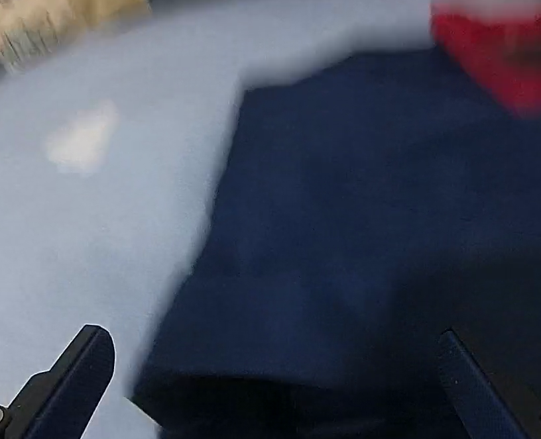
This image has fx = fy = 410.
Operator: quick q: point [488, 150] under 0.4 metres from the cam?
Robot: Yes.
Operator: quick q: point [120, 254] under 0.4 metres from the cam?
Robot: Yes.
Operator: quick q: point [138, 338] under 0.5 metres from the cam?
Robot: Yes.
